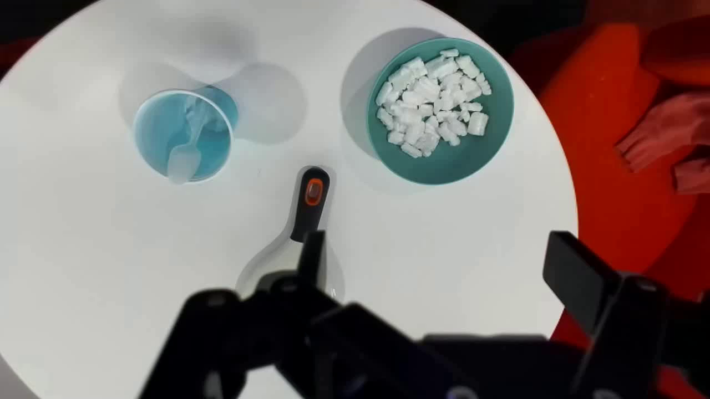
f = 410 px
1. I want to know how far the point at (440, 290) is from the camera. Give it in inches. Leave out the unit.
25.5
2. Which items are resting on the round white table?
A cup, a bowl of white pieces and a black-handled utensil
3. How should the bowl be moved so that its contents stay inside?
Keep it level and lift it slowly so that none of the white pieces spill.
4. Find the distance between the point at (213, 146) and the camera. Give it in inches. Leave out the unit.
19.6
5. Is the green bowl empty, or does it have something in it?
The bowl has a pile of small white pieces in it.
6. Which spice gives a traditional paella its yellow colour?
Saffron
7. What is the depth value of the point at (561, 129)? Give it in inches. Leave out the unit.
34.6
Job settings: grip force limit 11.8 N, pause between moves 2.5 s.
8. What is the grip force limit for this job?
The grip force limit is 11.8 N.
